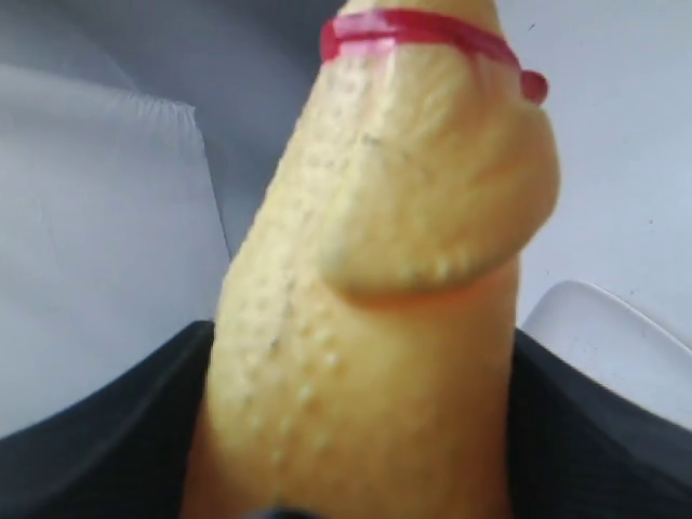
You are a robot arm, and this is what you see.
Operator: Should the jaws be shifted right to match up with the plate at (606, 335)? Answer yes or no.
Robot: yes
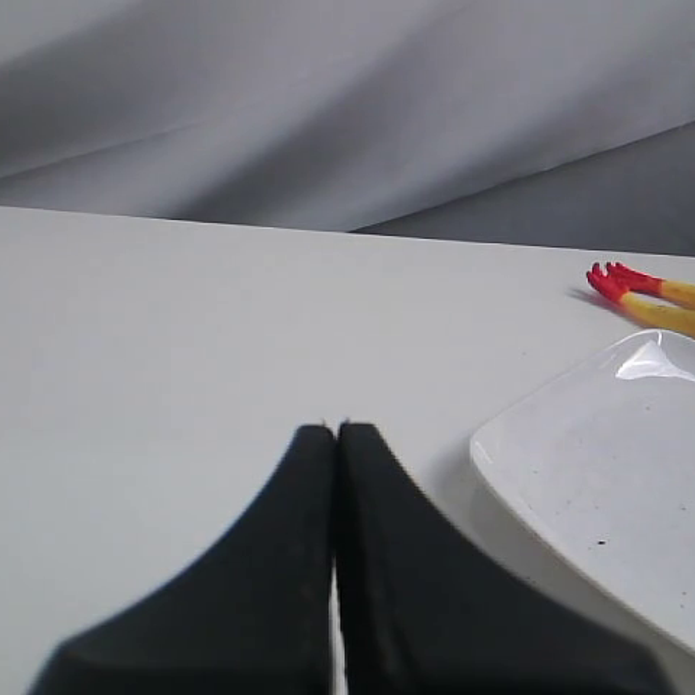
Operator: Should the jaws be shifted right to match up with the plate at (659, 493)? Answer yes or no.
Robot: yes
